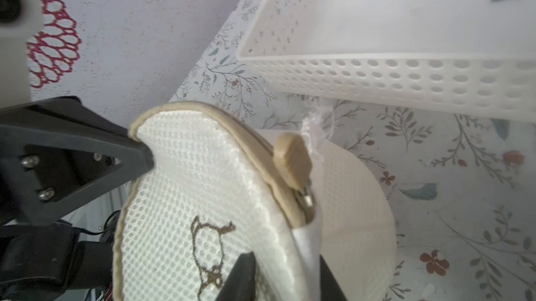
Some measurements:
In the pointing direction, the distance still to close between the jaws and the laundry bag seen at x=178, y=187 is 0.045 meters.
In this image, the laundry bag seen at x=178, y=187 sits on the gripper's left.
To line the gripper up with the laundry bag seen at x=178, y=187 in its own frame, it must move 0.005 meters up.
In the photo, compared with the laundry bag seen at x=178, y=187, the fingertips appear lower.
